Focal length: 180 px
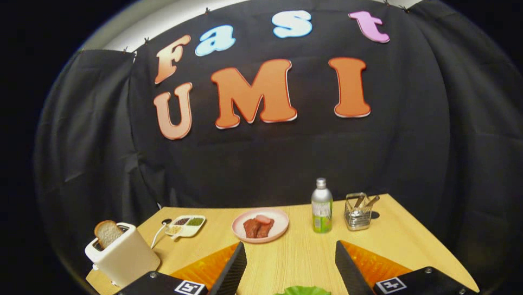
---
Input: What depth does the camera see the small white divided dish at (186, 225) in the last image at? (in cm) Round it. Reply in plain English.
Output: The z-distance from the camera to the small white divided dish at (186, 225) in the last image is 61cm.
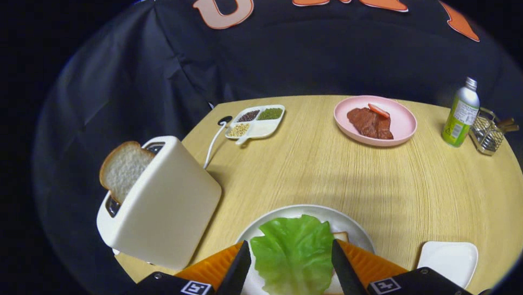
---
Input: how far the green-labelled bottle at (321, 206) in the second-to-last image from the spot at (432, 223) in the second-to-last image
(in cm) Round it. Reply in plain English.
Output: Measured point to point, the green-labelled bottle at (321, 206) in the second-to-last image and the spot at (432, 223) in the second-to-last image are 85cm apart.
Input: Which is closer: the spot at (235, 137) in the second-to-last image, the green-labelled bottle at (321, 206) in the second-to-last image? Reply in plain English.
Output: Measured from the camera, the closer of the spot at (235, 137) in the second-to-last image and the green-labelled bottle at (321, 206) in the second-to-last image is the green-labelled bottle at (321, 206) in the second-to-last image.
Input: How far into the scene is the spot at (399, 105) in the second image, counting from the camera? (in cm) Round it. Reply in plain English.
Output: Seen from the camera, the spot at (399, 105) in the second image lies at a depth of 37cm.
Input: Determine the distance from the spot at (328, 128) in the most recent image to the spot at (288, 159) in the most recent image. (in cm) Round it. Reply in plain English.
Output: Going straight from the spot at (328, 128) in the most recent image to the spot at (288, 159) in the most recent image covers 15cm.
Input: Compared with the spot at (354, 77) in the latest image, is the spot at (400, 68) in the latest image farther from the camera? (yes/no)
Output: no
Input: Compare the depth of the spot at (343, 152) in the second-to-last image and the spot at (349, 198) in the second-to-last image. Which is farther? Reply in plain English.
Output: Of the spot at (343, 152) in the second-to-last image and the spot at (349, 198) in the second-to-last image, the more distant from the viewpoint is the spot at (343, 152) in the second-to-last image.
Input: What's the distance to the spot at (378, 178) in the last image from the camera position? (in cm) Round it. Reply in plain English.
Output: From where the picture was taken, the spot at (378, 178) in the last image is about 26cm away.
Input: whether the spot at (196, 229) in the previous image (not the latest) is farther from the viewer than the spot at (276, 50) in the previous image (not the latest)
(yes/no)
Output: no
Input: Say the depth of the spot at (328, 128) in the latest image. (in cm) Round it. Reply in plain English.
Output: From the lens, the spot at (328, 128) in the latest image is about 42cm away.
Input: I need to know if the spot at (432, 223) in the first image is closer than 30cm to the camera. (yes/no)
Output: no
